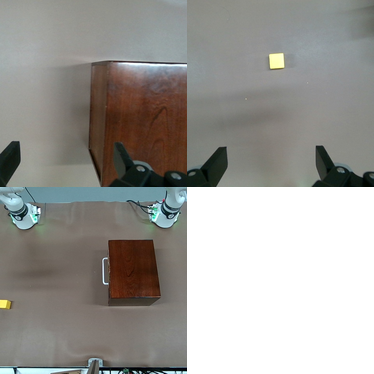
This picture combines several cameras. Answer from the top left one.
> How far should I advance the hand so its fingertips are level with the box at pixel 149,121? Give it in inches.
Around 9.8in to go.
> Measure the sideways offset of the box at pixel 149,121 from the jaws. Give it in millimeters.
Just about 202mm to the right.
